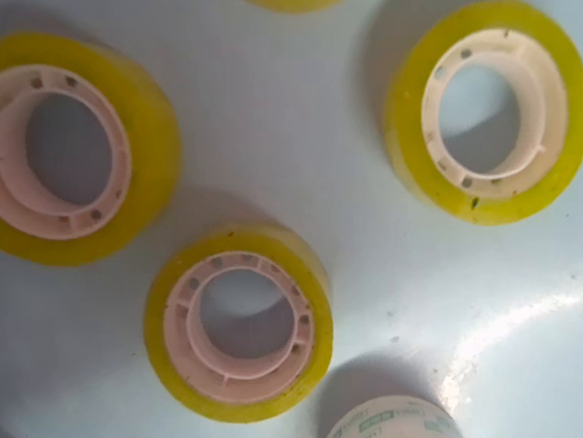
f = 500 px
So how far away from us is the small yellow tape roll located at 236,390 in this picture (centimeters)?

12.8

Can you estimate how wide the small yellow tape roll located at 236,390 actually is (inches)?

1.8

